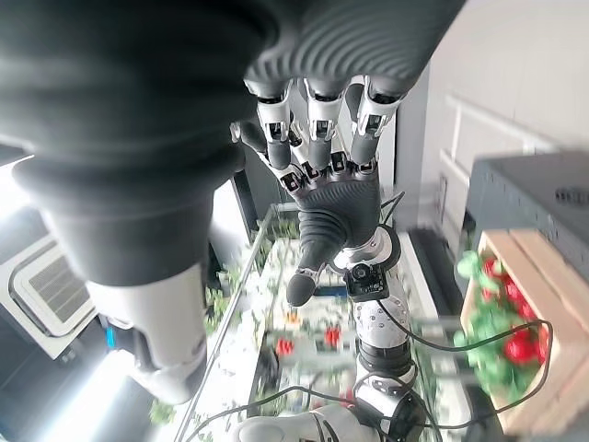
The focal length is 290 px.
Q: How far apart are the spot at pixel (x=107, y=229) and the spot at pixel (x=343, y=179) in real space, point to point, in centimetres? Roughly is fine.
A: approx. 23 cm
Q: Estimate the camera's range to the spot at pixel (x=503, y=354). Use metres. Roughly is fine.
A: approx. 0.52 m
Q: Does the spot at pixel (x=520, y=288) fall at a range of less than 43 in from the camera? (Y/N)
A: Y
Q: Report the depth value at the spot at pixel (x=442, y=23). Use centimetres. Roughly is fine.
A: approx. 7 cm
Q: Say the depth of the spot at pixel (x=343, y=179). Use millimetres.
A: approx. 264 mm
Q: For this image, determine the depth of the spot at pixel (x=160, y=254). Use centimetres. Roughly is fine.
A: approx. 7 cm
